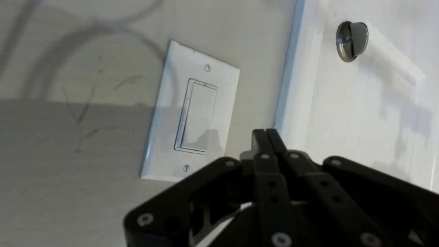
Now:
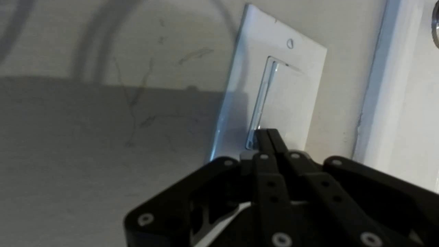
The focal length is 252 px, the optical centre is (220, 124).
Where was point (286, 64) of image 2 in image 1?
[205, 84]
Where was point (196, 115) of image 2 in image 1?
[132, 126]
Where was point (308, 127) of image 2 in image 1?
[227, 130]
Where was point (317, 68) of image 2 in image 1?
[233, 85]
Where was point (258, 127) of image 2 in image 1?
[184, 133]
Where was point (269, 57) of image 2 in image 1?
[189, 79]
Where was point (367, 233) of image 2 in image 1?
on the gripper
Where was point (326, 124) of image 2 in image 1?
[244, 127]
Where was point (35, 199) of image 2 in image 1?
[4, 195]
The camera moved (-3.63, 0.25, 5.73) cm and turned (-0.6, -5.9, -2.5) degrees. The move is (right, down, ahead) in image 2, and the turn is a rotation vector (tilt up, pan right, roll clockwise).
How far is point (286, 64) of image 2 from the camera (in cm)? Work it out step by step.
In image 1: (205, 84)
Lens distortion: small
With the camera's turn undone = (205, 84) rotated by (0.6, 5.9, 2.5) degrees = (233, 81)
Shift in x = 233 − 286 = -53 px
Pixels from centre = 233 − 220 = 13 px
Depth = (focal length × move right − pixels from centre × move ahead) / shift = (252 × (-3.63) − 13 × 5.73) / (-53) = (-914.76 − 74.49) / (-53) = -989.25 / (-53) = 18.7 cm
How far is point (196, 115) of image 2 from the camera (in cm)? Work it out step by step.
In image 1: (132, 126)
Lens distortion: small
With the camera's turn undone = (132, 126) rotated by (0.6, 5.9, 2.5) degrees = (160, 120)
Shift in x = 160 − 196 = -36 px
Pixels from centre = 160 − 220 = -60 px
Depth = (focal length × move right − pixels from centre × move ahead) / shift = (252 × (-3.63) − (-60) × 5.73) / (-36) = (-914.76 − (-343.8)) / (-36) = -570.96 / (-36) = 15.9 cm
